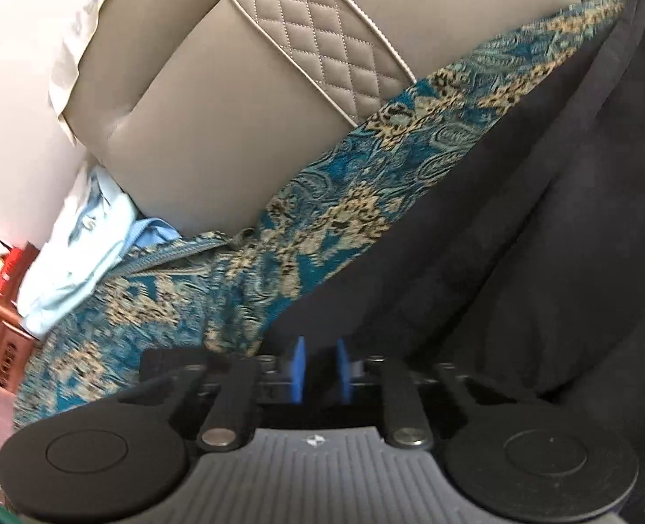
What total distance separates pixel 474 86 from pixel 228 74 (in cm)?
25.9

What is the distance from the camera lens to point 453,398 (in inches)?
2.70

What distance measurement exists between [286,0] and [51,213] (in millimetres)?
965

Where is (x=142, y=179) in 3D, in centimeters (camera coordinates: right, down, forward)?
(-26.4, -12.1, 41.9)

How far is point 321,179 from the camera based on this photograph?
343 millimetres

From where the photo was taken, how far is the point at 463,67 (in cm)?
26.4

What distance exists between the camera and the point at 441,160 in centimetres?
21.8

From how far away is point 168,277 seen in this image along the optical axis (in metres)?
0.385

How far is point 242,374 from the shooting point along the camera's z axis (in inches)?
3.31

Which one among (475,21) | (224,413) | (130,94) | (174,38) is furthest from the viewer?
(130,94)

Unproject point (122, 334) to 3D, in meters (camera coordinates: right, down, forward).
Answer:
(-0.231, 0.084, 0.322)

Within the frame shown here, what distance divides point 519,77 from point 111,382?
1.576 ft

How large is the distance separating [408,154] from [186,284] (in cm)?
30.1

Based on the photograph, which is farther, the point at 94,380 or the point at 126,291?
the point at 126,291

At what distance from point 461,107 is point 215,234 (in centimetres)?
32.6

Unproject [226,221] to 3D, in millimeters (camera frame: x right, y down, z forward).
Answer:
(-131, -55, 431)

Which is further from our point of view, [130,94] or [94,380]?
[130,94]

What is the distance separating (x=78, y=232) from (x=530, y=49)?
680 millimetres

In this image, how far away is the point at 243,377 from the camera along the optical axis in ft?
0.271

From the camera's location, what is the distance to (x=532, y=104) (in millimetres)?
163

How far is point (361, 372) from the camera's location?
95mm

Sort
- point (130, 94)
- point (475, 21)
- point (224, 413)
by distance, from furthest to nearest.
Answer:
point (130, 94), point (475, 21), point (224, 413)

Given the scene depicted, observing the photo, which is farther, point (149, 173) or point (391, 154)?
point (149, 173)
